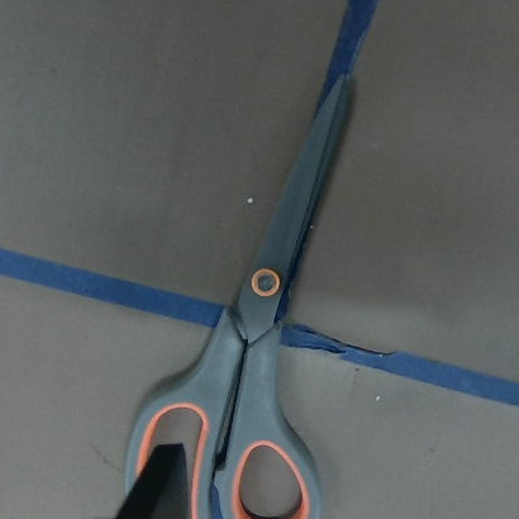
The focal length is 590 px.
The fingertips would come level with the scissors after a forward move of 0.075 meters.
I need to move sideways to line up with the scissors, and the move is 0.047 meters to the left.
